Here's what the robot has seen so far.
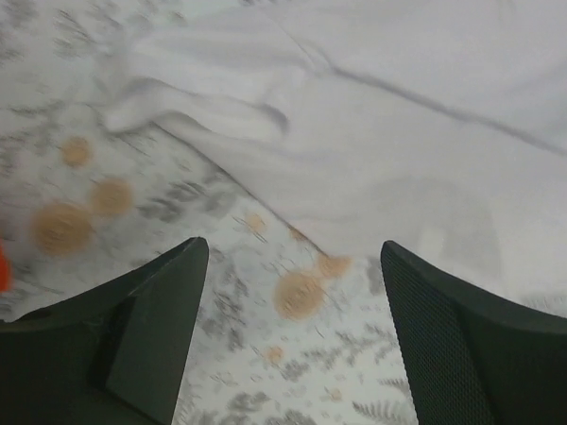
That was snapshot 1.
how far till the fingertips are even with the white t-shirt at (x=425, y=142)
Around 158 millimeters forward.
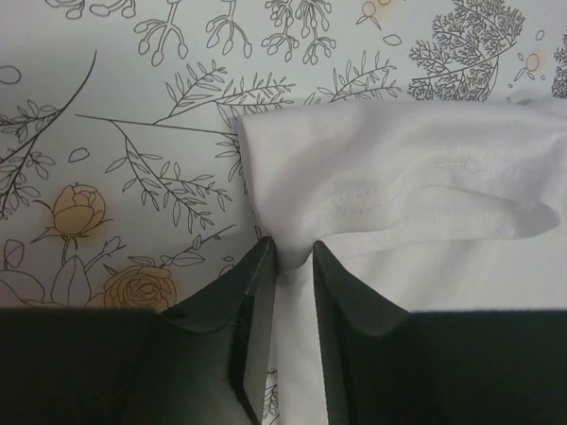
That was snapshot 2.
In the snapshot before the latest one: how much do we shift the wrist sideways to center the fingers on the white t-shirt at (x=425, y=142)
Maybe 111 millimeters right.
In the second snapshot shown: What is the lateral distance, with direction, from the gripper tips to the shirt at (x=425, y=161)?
Looks like 61 millimeters right.
